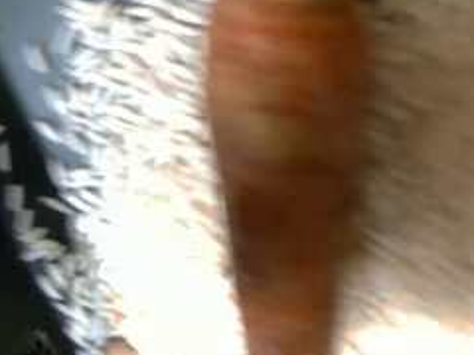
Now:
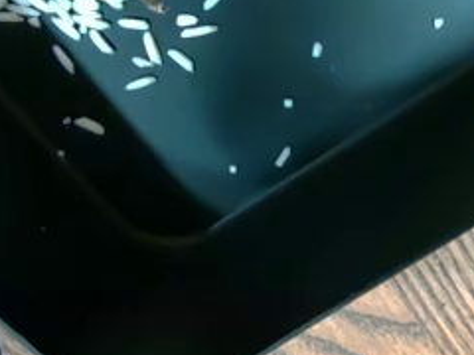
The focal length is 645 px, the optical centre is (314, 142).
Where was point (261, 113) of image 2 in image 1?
out of view
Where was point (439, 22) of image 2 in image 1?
out of view
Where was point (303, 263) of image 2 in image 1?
out of view
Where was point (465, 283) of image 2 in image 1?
out of view
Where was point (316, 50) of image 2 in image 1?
out of view
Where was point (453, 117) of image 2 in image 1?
out of view
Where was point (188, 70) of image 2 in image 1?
out of view
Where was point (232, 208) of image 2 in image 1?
out of view
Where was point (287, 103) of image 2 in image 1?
out of view
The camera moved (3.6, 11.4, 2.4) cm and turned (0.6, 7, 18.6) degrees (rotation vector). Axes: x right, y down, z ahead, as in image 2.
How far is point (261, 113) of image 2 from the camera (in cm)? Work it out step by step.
Same point in image 1: out of view, so can't triangulate
Depth by eye ≈ 14.5 cm
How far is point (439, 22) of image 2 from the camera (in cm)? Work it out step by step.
Same point in image 1: out of view, so can't triangulate
Depth by eye ≈ 14.0 cm
